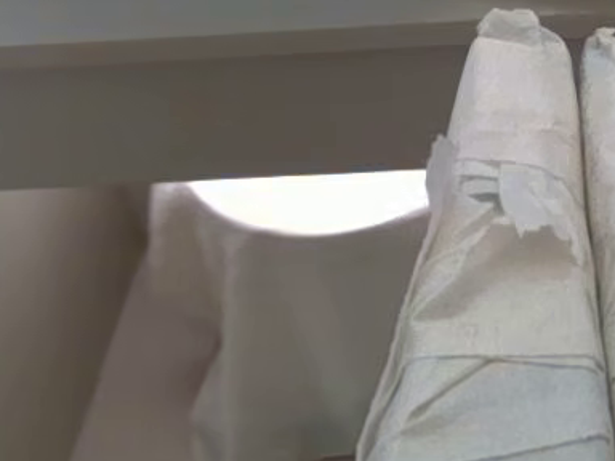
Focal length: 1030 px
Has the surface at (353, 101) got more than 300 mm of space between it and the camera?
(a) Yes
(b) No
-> (a)
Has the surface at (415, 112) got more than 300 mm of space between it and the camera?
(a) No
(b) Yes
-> (b)
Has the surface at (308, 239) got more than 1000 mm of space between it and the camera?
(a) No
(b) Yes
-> (a)
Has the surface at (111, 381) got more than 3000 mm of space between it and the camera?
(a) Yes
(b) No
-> (b)
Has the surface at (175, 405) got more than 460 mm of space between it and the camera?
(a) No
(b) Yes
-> (b)
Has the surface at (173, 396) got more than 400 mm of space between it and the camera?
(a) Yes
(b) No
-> (a)
